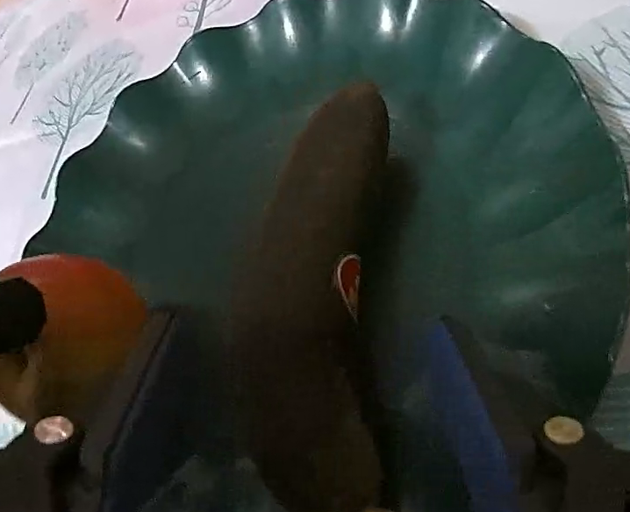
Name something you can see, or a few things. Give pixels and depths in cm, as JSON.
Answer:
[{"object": "dark banana", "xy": [305, 284], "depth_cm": 15.5}]

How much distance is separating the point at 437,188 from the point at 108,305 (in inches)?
4.66

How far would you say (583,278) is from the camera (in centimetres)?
13.5

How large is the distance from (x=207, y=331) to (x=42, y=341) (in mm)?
62

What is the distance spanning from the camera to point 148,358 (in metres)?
0.10

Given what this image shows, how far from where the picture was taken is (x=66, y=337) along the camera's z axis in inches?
6.15

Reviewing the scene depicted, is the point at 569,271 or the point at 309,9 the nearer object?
the point at 569,271

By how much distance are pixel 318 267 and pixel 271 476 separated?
61 millimetres

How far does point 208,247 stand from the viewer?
0.700ft

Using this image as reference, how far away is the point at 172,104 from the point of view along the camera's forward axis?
0.807 ft

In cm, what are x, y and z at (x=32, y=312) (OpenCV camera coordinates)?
(-7.7, 1.7, 13.2)

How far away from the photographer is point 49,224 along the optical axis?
0.23m

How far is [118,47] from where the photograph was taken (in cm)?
33.5

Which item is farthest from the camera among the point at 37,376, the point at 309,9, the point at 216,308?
the point at 309,9

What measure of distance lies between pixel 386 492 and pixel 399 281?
2.67 inches

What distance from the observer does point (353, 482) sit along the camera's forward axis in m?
0.13

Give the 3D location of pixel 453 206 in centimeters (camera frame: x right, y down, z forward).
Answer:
(4.6, -1.6, 17.5)

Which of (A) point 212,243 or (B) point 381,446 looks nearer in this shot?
(B) point 381,446
